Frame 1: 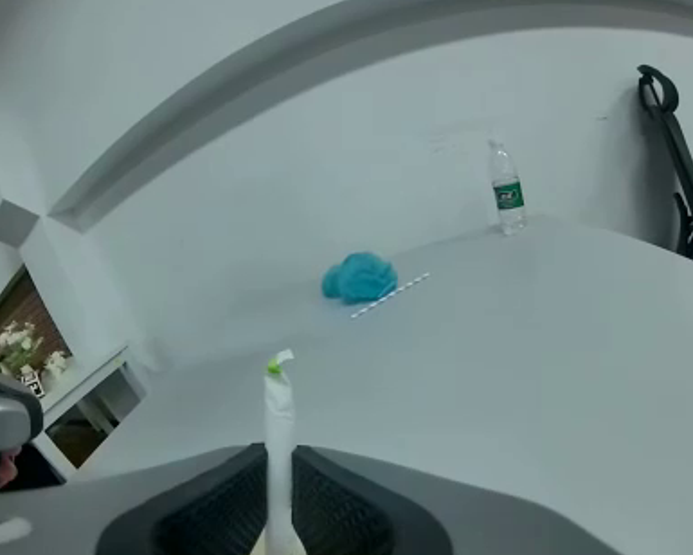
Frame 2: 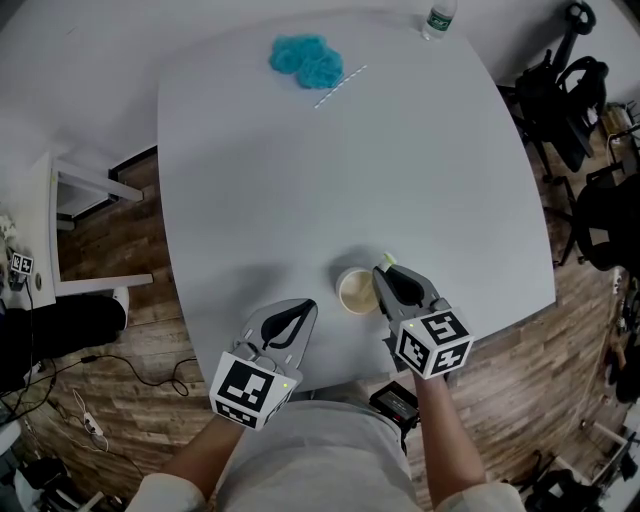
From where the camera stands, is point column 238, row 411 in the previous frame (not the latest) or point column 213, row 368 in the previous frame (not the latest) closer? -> point column 238, row 411 in the previous frame (not the latest)
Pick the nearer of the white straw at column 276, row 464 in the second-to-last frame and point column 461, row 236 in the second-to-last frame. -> the white straw at column 276, row 464 in the second-to-last frame
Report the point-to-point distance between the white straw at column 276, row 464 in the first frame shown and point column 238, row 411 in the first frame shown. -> 10.8 inches
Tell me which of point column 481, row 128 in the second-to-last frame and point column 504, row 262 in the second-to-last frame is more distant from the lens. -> point column 481, row 128 in the second-to-last frame
